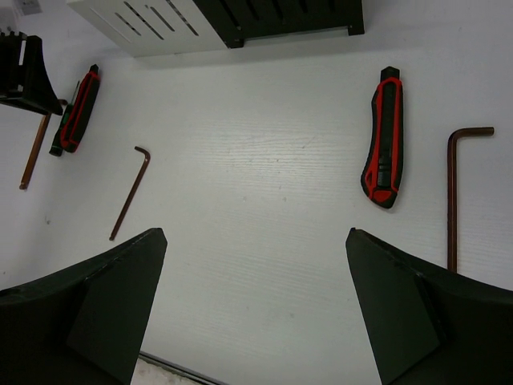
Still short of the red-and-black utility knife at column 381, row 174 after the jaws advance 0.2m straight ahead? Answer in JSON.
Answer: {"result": false}
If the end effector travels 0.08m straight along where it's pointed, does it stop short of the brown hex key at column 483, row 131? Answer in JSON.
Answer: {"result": true}
